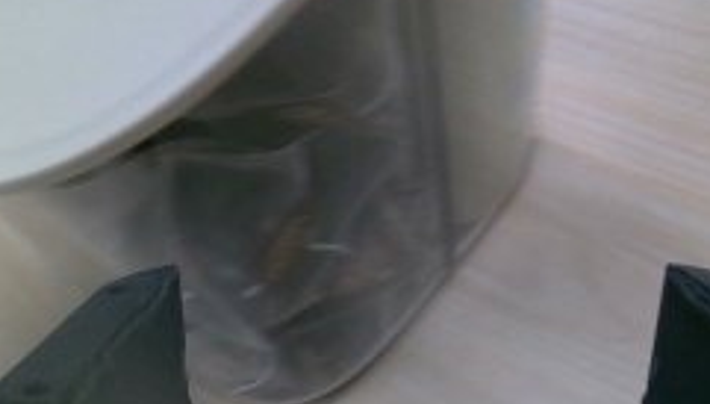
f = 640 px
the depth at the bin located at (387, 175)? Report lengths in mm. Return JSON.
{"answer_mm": 145}
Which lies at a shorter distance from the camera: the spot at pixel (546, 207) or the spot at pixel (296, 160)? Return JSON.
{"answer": "spot at pixel (296, 160)"}
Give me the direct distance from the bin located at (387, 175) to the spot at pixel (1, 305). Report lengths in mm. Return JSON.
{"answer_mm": 165}
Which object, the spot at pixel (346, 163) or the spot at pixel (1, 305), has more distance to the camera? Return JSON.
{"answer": "spot at pixel (1, 305)"}
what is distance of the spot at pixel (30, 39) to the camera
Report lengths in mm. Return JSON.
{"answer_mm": 114}
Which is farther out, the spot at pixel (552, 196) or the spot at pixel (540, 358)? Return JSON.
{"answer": "spot at pixel (552, 196)"}
